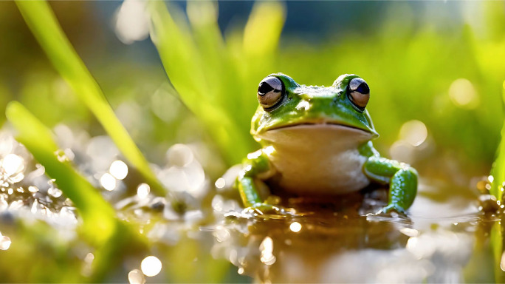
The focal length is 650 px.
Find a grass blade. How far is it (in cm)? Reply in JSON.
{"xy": [78, 193], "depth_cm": 8.7}
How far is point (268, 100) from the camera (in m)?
0.104
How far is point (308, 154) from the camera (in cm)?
10.5
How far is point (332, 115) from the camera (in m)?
0.096
